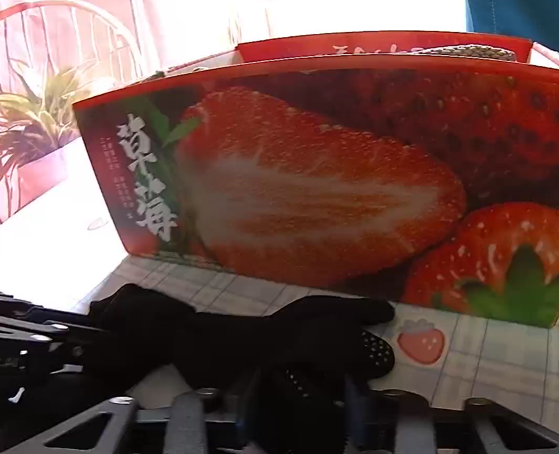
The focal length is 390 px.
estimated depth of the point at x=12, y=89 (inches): 18
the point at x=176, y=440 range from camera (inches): 3
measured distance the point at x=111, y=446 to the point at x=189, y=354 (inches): 4
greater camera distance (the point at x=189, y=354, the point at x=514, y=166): point at x=189, y=354
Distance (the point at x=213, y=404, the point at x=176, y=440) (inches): 1
